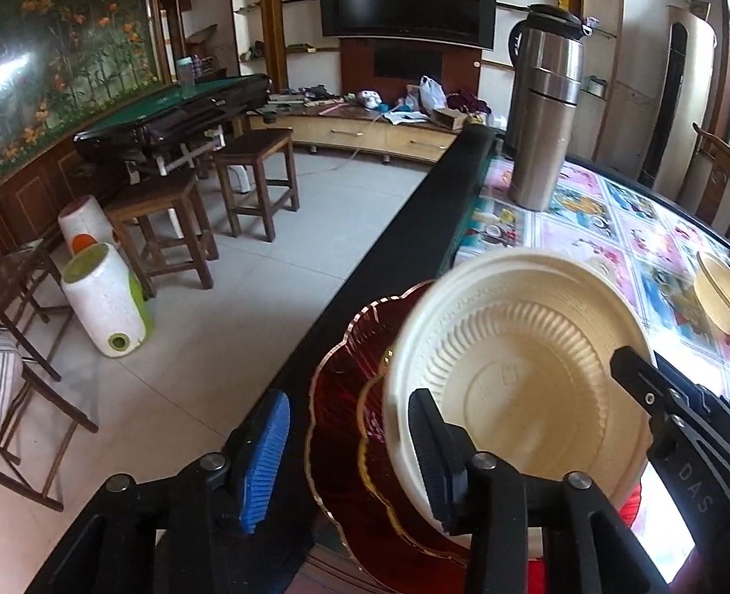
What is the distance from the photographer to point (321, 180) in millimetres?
1989

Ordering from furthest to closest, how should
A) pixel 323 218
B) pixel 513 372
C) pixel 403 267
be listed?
pixel 323 218, pixel 403 267, pixel 513 372

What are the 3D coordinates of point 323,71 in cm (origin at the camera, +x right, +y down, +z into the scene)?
(-31.7, -186.4, 228.4)

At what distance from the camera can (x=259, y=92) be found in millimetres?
1472

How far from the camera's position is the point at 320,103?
227.0 cm

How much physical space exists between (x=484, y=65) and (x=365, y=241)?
1633 mm

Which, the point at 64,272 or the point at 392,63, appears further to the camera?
the point at 392,63

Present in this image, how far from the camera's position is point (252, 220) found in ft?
5.508

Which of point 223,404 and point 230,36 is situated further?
point 230,36

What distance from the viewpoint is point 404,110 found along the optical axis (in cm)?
208.5

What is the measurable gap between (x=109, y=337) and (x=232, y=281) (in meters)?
0.579

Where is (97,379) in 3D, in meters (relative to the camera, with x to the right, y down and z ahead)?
(-1.046, 0.313, 0.967)

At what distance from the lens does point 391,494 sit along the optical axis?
129 mm

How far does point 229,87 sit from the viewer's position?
1291mm

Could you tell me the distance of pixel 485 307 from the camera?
0.165m

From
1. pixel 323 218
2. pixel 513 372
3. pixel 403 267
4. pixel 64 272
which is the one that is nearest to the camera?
pixel 513 372

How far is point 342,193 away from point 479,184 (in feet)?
5.042

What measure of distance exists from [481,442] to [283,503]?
0.113m

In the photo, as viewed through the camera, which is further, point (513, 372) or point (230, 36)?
point (230, 36)

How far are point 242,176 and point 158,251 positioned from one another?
27.84 inches

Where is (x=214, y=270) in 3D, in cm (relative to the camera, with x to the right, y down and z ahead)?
(-67.4, -12.4, 139.7)

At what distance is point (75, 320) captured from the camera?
116.6cm

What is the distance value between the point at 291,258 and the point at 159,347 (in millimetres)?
684
